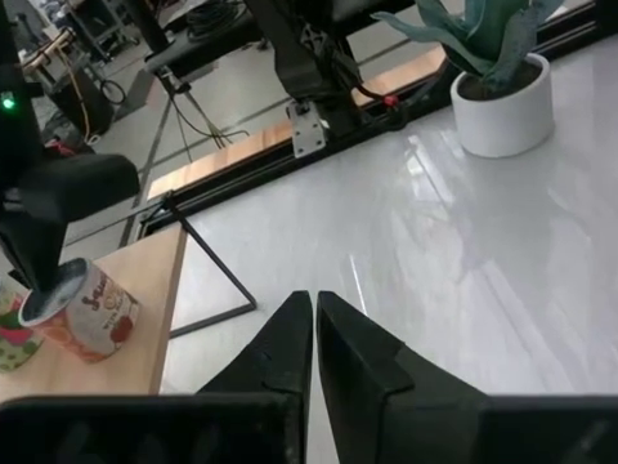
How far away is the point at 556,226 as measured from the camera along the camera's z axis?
0.403 m

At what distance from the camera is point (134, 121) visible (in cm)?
387.6

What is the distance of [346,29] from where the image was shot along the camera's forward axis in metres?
0.878

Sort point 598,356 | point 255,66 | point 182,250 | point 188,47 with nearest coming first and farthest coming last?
point 598,356 < point 182,250 < point 188,47 < point 255,66

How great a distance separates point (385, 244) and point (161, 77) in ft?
2.567

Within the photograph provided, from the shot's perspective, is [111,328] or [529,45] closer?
[111,328]

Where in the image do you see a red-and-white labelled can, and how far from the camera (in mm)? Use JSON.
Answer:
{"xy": [92, 313], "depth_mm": 289}

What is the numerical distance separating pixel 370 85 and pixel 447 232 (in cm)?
35.7

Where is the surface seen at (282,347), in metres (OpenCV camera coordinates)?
(-0.005, 0.020, 0.072)

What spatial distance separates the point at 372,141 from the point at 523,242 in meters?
0.274

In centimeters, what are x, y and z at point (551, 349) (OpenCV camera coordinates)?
(18.5, 9.0, 33.1)

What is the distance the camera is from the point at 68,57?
4201 mm

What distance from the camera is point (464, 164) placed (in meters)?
0.508

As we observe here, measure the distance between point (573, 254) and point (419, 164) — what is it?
21.4 centimetres

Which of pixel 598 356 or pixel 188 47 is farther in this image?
pixel 188 47

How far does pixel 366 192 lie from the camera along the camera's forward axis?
0.543 metres

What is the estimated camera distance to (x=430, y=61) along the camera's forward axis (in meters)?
0.677

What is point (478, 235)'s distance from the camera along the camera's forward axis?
1.411 feet
